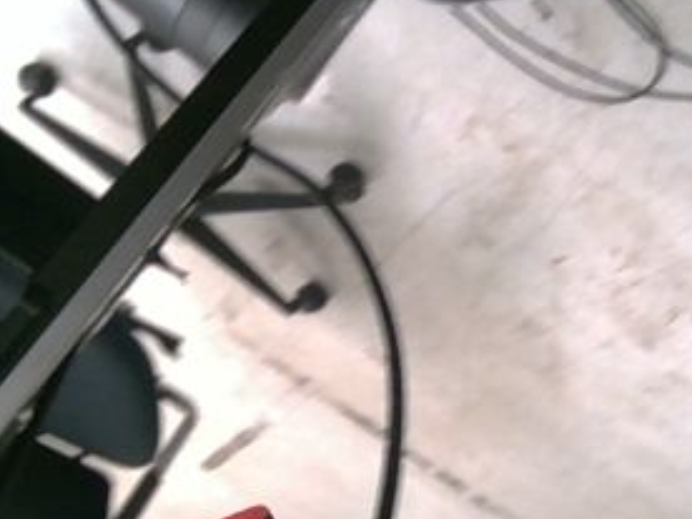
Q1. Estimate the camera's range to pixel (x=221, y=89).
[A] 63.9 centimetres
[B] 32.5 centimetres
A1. [B]

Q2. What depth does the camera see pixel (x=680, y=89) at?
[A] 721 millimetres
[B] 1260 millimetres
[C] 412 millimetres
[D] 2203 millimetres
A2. [B]

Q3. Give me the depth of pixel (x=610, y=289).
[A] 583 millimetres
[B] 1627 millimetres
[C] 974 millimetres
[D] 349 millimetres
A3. [B]

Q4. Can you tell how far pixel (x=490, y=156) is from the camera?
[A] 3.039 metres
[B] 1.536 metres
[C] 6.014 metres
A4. [B]

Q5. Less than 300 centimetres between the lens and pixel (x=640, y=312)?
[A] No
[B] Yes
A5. [B]

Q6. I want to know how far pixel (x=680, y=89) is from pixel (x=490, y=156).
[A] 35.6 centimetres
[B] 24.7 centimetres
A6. [A]

